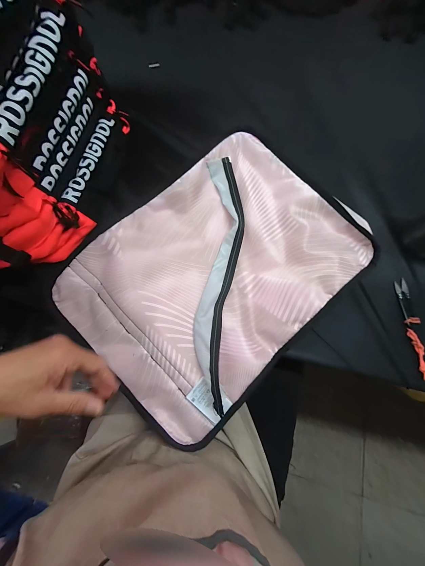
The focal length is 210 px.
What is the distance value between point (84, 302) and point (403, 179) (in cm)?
74.0

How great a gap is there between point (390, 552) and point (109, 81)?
1.95 m

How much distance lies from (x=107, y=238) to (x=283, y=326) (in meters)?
0.33

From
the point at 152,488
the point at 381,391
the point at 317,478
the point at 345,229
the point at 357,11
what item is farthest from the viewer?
the point at 381,391

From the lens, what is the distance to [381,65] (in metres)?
0.61

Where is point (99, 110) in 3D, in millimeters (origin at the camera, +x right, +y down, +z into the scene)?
(-254, -387, 467)

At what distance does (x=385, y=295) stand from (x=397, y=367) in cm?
13.4

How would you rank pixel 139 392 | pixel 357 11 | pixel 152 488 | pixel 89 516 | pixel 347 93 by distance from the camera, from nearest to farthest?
pixel 89 516, pixel 152 488, pixel 139 392, pixel 347 93, pixel 357 11

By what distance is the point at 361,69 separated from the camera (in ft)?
1.99

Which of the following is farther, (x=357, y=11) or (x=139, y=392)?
(x=357, y=11)

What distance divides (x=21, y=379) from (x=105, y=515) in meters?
0.15

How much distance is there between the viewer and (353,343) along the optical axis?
15.51 inches

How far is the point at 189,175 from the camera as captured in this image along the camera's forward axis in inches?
15.16

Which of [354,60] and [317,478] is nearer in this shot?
[354,60]

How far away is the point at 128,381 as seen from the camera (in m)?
0.34

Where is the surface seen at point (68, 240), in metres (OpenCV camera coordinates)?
(-0.307, -0.092, 0.445)

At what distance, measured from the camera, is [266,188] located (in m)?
0.41

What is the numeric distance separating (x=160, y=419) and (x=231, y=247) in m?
0.32

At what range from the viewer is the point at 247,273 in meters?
0.40

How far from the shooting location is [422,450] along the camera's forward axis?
3.112 ft

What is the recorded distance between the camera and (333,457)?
96.3 centimetres

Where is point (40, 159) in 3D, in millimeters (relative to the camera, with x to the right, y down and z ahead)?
(-300, -216, 363)
